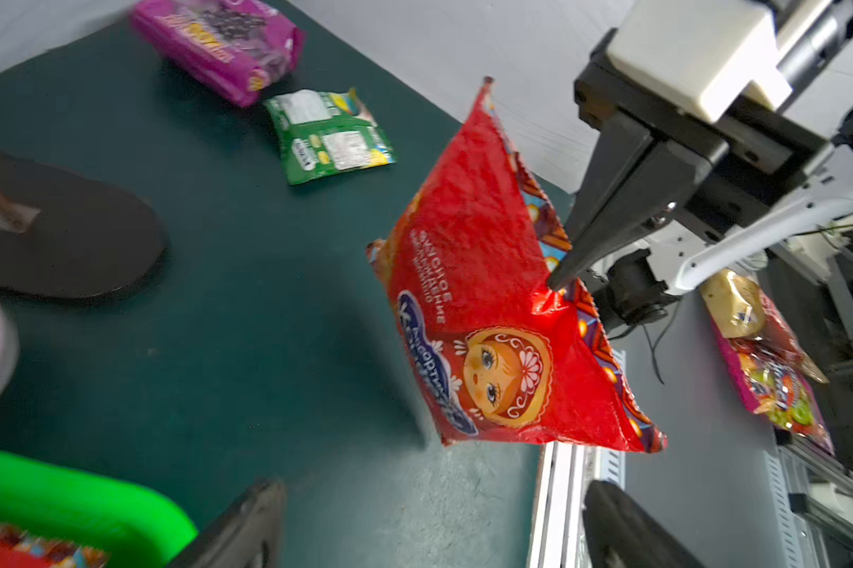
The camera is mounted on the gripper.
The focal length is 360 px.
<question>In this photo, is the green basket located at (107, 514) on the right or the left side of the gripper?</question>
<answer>Left.</answer>
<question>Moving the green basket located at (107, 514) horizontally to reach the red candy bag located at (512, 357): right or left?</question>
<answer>Right.</answer>
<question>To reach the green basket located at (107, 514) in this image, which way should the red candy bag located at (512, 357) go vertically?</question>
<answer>Down.</answer>
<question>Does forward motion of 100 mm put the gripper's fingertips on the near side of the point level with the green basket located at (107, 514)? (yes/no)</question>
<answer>No.</answer>
